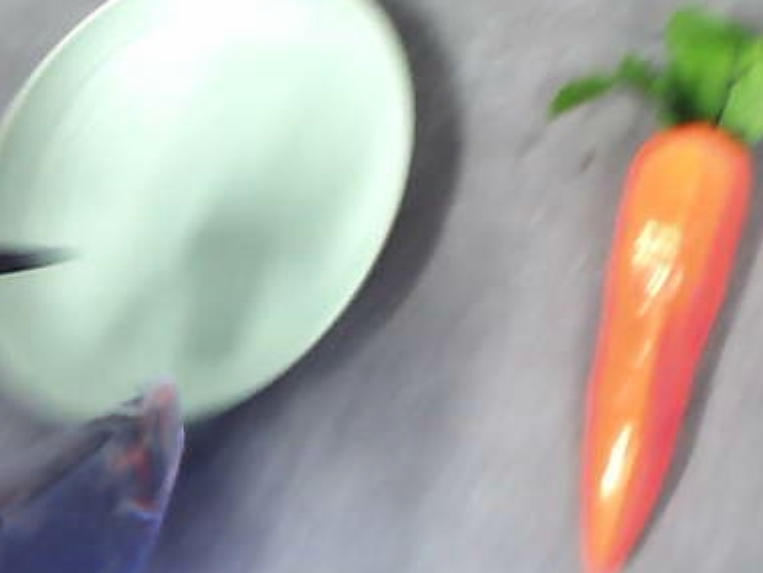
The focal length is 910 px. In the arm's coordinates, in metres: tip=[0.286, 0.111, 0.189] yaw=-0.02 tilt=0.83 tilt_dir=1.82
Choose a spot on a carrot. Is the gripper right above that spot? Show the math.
Carrot: at (687, 198)
Spot straight below the gripper: (639, 533)
Gap right in the picture ≈ 0.024 m
Gap up in the picture ≈ 0.097 m
Picture right, in the arm's axes = (cos(yaw), sin(yaw)) = (cos(-0.02), sin(-0.02)) = (1.000, -0.020)
Picture up, in the arm's axes = (-sin(yaw), cos(yaw)) = (0.020, 1.000)
Move = gap right × picture right + gap up × picture up = 0.024 × (1.000, -0.020) + 0.097 × (0.020, 1.000) = (0.026, 0.097) m
New position = tip + move = (0.286, 0.111) + (0.026, 0.097) = (0.312, 0.208) m
Length of the move = √(0.026² + 0.097²) = 0.100 m
Lined up (within 0.02 m)? 0.100 ≥ 0.02, so no
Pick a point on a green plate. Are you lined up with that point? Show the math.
Green plate: at (206, 142)
Spot straight below the gripper: (639, 533)
Gap right in the picture ≈ -0.180 m
Gap up in the picture ≈ 0.166 m
Picture right, in the arm's axes = (cos(yaw), sin(yaw)) = (cos(-0.02), sin(-0.02)) = (1.000, -0.020)
Picture up, in the arm's axes = (-sin(yaw), cos(yaw)) = (0.020, 1.000)
Move = gap right × picture right + gap up × picture up = -0.180 × (1.000, -0.020) + 0.166 × (0.020, 1.000) = (-0.177, 0.170) m
New position = tip + move = (0.286, 0.111) + (-0.177, 0.170) = (0.109, 0.281) m
Length of the move = √((-0.177)² + 0.170²) = 0.245 m
Lined up (within 0.02 m)? 0.245 ≥ 0.02, so no
